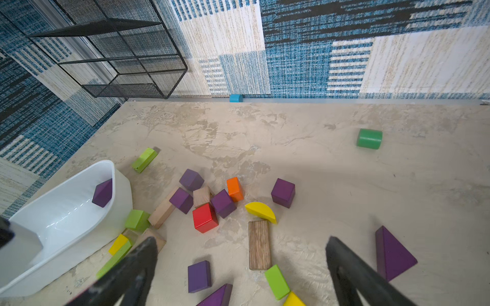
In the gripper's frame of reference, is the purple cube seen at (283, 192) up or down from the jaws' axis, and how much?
Down: 85 mm
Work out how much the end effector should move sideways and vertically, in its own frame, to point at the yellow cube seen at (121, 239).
Left: 220 mm / down: 184 mm
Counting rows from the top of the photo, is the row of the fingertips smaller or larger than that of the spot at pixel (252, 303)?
Smaller
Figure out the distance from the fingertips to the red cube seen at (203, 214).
Roughly 205 mm
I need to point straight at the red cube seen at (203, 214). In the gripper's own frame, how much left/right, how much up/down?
Left: 66 mm / down: 125 mm
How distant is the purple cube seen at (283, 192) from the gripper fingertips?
Roughly 185 mm
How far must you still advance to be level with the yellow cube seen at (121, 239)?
Roughly 148 mm
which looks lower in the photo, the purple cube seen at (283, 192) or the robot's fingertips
The robot's fingertips
